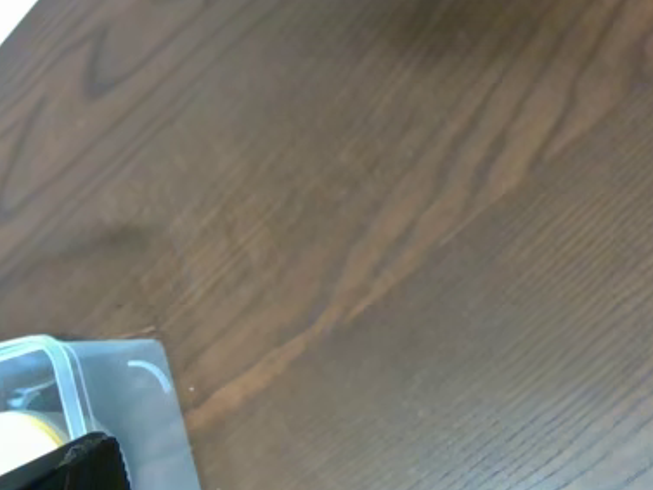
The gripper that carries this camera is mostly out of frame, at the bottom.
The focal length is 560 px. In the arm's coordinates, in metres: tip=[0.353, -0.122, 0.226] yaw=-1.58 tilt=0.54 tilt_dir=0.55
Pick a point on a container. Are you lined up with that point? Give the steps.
Container: pixel (97, 381)
Spot straight below the gripper: (512, 353)
Gap right in the image: about -0.220 m
Gap up in the image: about -0.018 m
Image right, in the arm's axes = (cos(yaw), sin(yaw)) = (cos(-1.58), sin(-1.58)) = (-0.009, -1.000)
Image up, in the arm's axes = (-sin(yaw), cos(yaw)) = (1.000, -0.009)
Move = gap right * image right + gap up * image up = -0.220 * (-0.009, -1.000) + (-0.018) * (1.000, -0.009) = (-0.016, 0.220) m
Target = tip + move = (0.353, -0.122) + (-0.016, 0.220) = (0.337, 0.098) m
Length of the move = sqrt((-0.016)^2 + 0.220^2) = 0.221 m
Lined up (within 0.02 m)? 0.221 >= 0.02, so no
